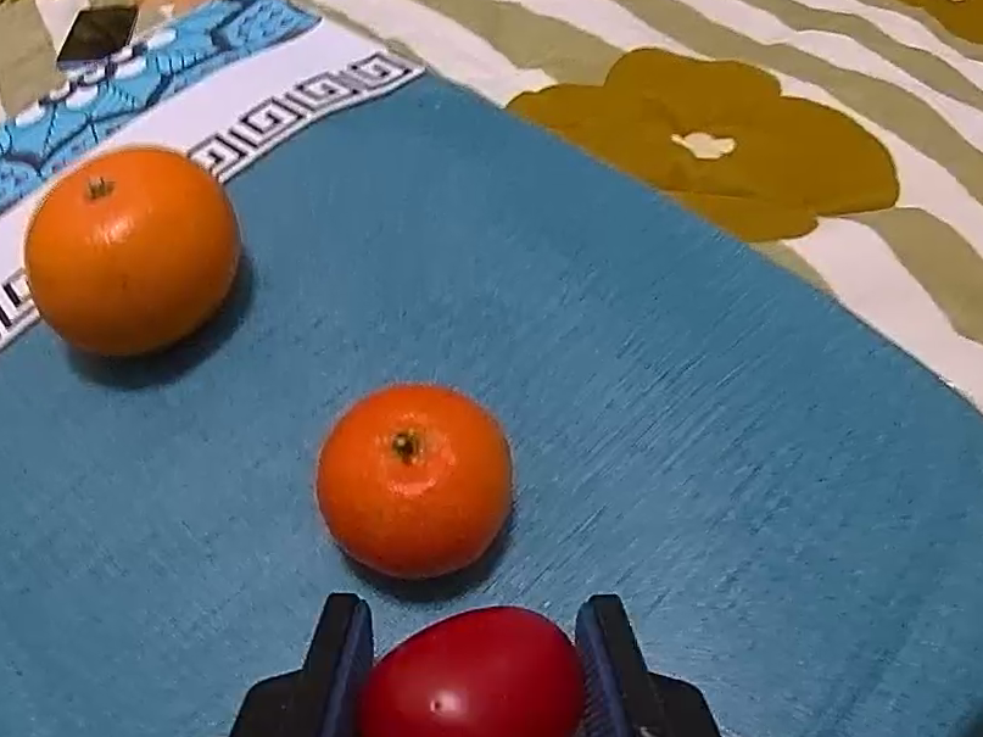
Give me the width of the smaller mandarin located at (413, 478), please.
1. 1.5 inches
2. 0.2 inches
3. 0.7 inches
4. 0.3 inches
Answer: 1
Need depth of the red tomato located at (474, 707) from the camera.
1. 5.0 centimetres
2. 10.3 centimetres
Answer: 2
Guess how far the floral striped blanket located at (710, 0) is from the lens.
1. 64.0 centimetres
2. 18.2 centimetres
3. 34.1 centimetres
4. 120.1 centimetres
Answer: 1
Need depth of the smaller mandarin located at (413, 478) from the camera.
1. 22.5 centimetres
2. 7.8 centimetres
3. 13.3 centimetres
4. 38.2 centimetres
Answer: 3
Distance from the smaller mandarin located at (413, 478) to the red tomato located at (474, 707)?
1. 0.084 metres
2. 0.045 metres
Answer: 2
